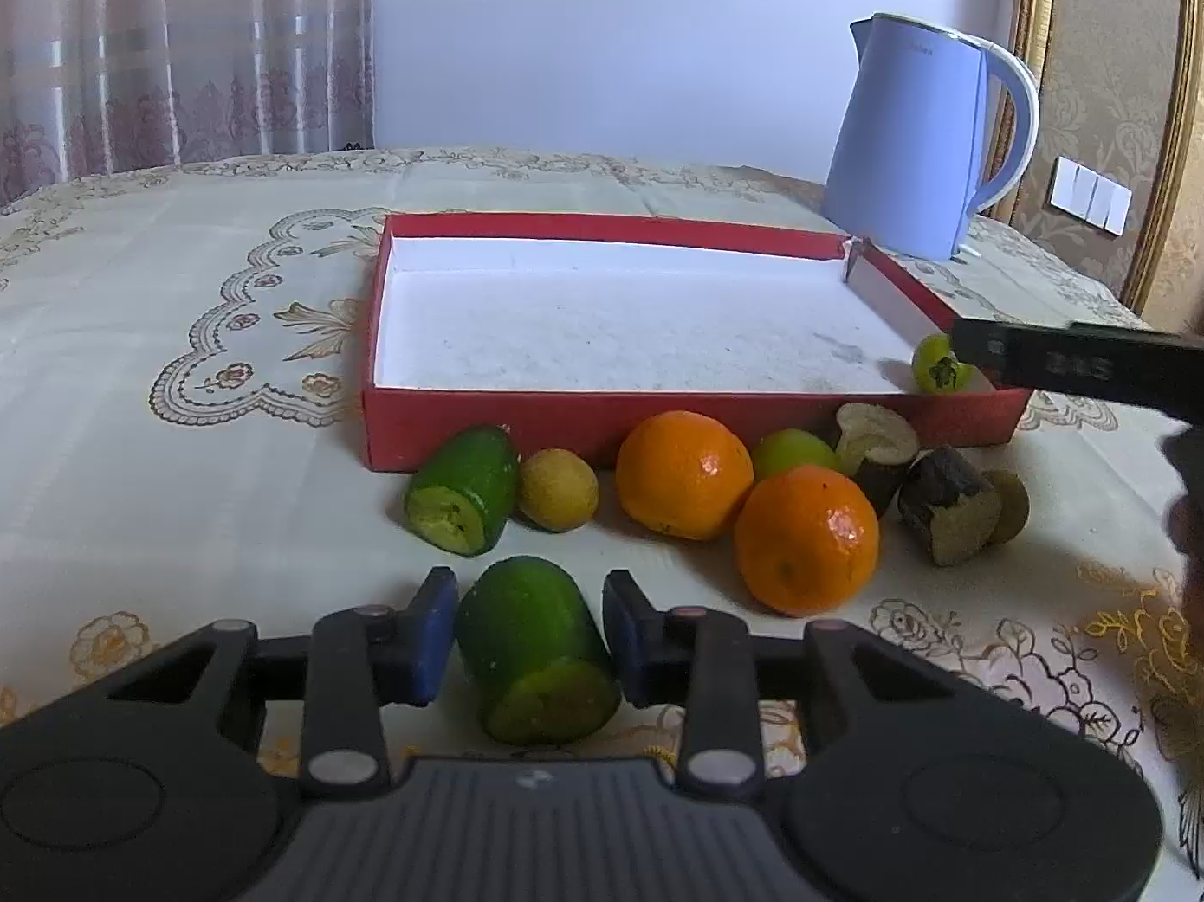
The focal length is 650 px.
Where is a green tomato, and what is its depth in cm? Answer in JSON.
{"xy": [939, 371], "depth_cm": 27.8}
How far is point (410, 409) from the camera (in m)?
0.205
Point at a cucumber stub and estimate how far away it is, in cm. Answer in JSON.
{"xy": [534, 656], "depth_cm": 12.3}
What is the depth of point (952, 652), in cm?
16.4
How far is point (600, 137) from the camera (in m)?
1.146
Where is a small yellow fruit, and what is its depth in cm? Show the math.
Position in the image: (559, 488)
Endpoints: (558, 448), (558, 531)
Size in the image = 531 - 448 = 83 px
True size ≈ 2.6 cm
Depth = focal length × true size / size in the image = 650 × 2.6 / 83 = 20.4 cm
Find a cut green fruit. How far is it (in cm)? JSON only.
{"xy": [457, 504], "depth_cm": 18.0}
